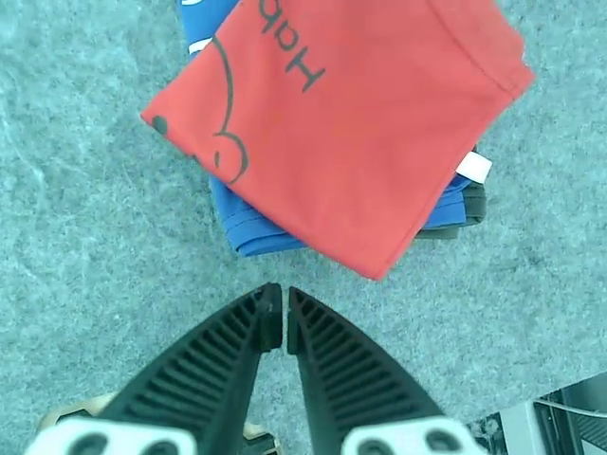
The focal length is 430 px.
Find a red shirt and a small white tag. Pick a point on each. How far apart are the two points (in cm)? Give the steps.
Red shirt: at (338, 113), depth ≈ 22.7 cm
Small white tag: at (475, 166), depth ≈ 23.2 cm
Difference in the image plane ≈ 8.0 cm
Depth difference = 23.2 − 22.7 = 0.5 cm
Distance = √(difference in the image plane² + depth difference²) = √(8.0² + 0.5²) = 8.0 cm
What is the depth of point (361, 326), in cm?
28.3
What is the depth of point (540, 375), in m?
0.316
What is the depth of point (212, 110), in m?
0.209
